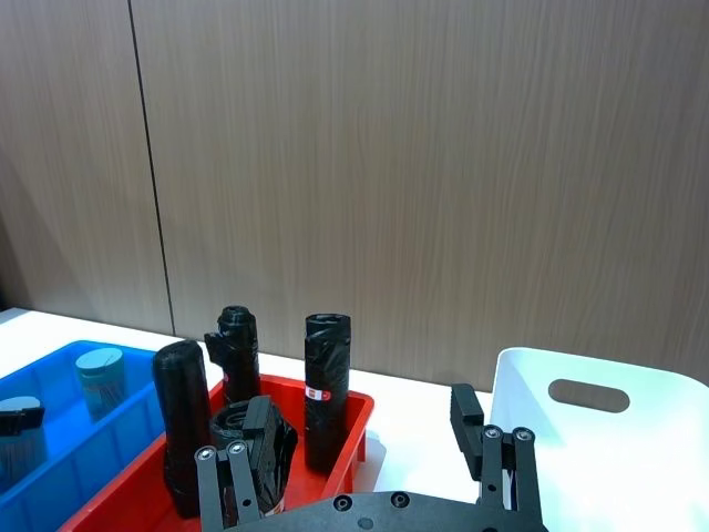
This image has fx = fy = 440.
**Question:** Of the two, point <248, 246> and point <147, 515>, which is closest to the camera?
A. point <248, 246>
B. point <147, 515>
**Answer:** B

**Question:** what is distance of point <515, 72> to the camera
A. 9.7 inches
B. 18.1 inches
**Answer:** B

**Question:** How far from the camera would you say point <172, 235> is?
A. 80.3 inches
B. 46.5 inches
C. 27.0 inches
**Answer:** C

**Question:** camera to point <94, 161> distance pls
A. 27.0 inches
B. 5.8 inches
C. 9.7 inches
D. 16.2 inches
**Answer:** A

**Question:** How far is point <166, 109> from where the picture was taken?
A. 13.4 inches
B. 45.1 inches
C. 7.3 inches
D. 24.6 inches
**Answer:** D

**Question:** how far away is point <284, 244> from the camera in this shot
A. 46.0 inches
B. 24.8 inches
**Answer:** B

